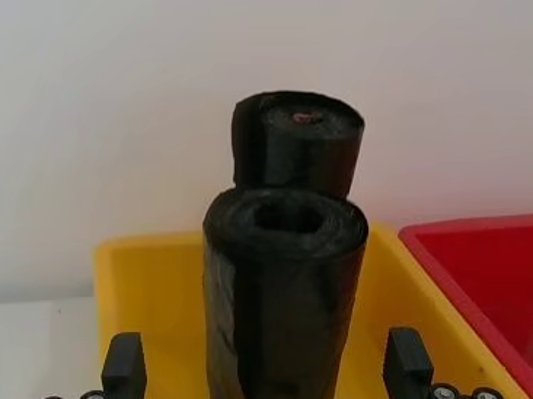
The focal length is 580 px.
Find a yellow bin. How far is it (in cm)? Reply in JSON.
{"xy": [146, 274], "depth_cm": 36.0}
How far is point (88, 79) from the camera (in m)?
0.35
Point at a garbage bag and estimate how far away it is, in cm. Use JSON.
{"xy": [281, 310], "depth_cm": 16.7}
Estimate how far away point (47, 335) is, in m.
0.40
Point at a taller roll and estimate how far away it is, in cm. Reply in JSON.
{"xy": [296, 143], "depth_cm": 23.6}
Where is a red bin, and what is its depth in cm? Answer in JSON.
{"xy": [511, 268], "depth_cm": 42.2}
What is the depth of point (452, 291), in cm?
32.7
